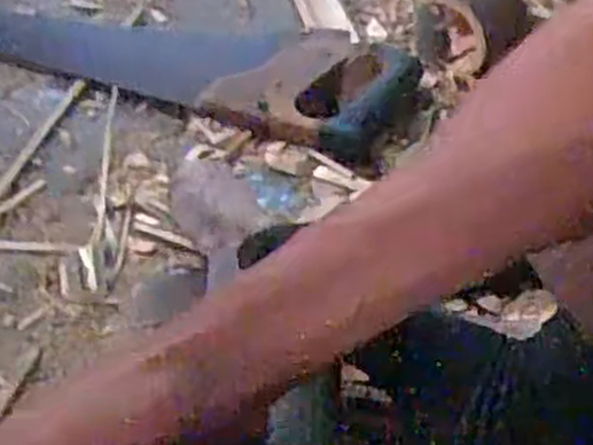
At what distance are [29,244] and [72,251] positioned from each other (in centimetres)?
3.1

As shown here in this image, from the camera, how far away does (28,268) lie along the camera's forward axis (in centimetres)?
60.3

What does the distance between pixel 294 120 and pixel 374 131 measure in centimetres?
6.2

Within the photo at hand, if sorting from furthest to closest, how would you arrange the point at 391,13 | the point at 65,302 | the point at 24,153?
the point at 391,13 → the point at 24,153 → the point at 65,302

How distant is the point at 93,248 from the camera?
615 mm

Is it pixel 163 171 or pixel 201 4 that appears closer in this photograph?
pixel 163 171

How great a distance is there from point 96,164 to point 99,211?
0.154 feet

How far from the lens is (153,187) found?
664mm

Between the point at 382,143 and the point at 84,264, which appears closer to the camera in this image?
the point at 84,264

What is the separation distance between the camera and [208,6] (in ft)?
2.897

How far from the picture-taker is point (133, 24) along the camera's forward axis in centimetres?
80.0

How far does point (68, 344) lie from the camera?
0.561m

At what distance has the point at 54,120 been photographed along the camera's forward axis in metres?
0.696

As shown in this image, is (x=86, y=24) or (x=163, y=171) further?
(x=86, y=24)

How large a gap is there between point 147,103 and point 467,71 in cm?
26.7

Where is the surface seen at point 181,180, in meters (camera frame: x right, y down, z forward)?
(-0.076, -0.028, 0.596)

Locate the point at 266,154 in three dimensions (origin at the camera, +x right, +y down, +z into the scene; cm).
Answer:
(-2.3, -5.2, 68.9)

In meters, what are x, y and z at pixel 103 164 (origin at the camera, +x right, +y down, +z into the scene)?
(-0.143, -0.043, 0.673)

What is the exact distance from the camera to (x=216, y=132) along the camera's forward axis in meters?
0.699

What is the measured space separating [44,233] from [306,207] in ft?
0.605

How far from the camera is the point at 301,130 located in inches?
26.93

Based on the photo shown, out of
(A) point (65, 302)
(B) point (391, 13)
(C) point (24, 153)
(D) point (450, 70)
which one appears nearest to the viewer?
(A) point (65, 302)

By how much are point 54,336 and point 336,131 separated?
0.260 meters
